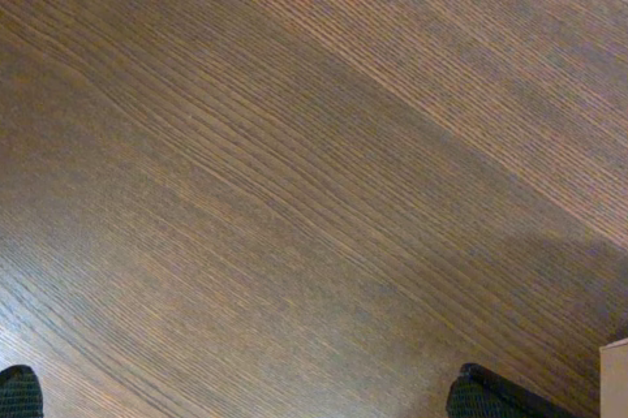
The horizontal offset in the image from the tool tip to the box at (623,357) is 219 millimeters to the right.
Depth-wise, along the approach, the box lies in front of the fingers by 120 millimeters.
